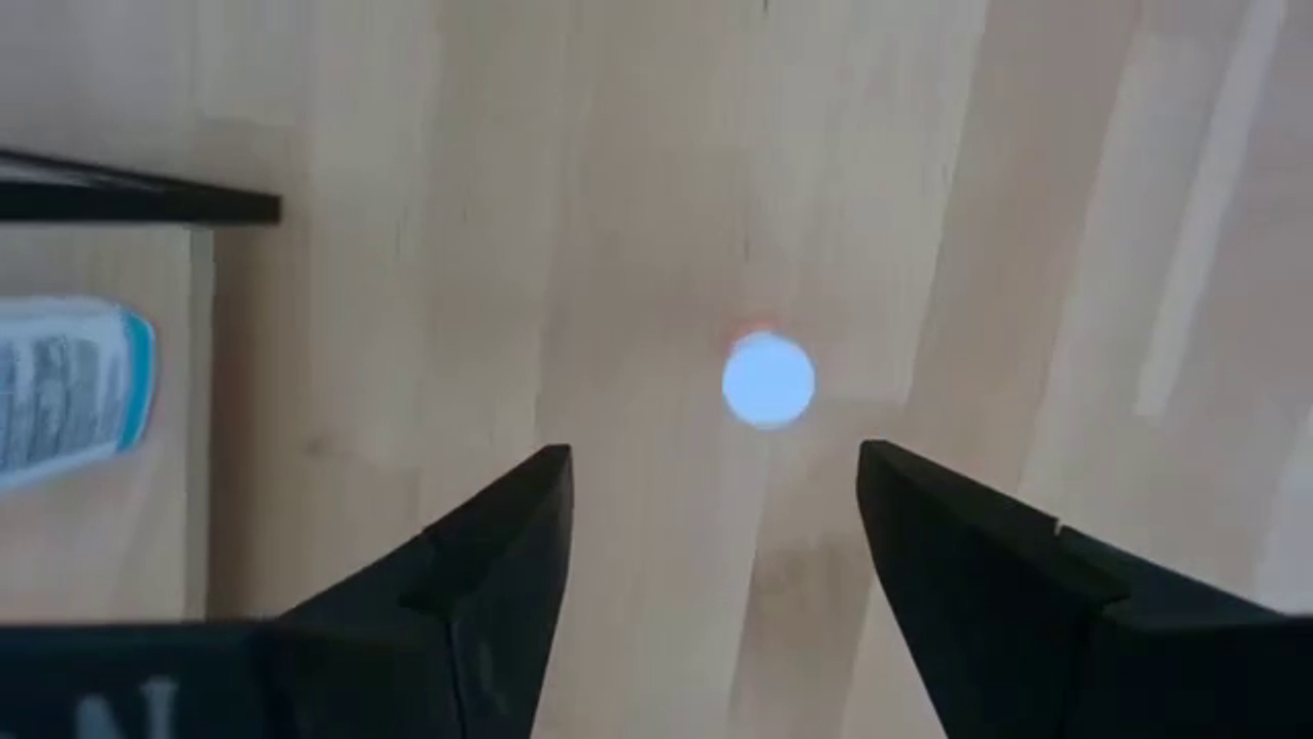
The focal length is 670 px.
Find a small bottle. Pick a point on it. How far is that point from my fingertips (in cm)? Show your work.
Where the fingertips would meet: pixel (719, 481), depth: about 10.9 cm
Small bottle: pixel (74, 339), depth: about 19.5 cm
Forward = object depth - fingertip depth = 19.5 - 10.9 = 8.6 cm
Right of the fingertips: about -18.2 cm
Down from the fingertips: about -2.7 cm
Straight-line distance = sqrt(forward^2 + right^2 + down^2) = sqrt(8.6^2 + (-18.2)^2 + (-2.7)^2) = 20.3 cm
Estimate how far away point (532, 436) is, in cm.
26.8
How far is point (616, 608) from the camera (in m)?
0.279
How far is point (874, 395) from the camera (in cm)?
25.2
